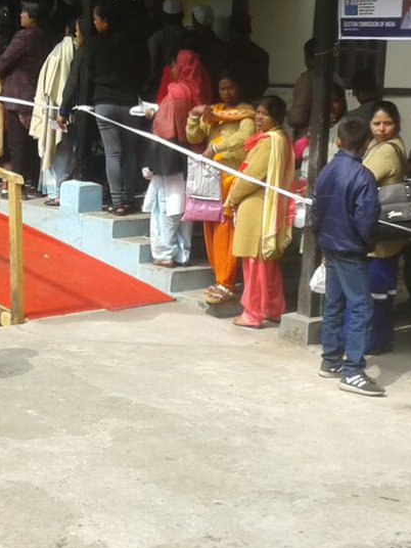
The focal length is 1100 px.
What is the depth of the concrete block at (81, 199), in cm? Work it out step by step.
Endpoints: (58, 197), (103, 197)
Physical span: about 35.8 cm
Span in the image = 103 - 58 = 45 px
Depth = focal length * physical span / span in the image = 1100 * 35.8 / 45 = 875.1 cm
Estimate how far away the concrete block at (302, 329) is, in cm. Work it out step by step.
Endpoints: (278, 328), (321, 328)
Physical span: about 27.2 cm
Span in the image = 321 - 278 = 43 px
Depth = focal length * physical span / span in the image = 1100 * 27.2 / 43 = 695.8 cm
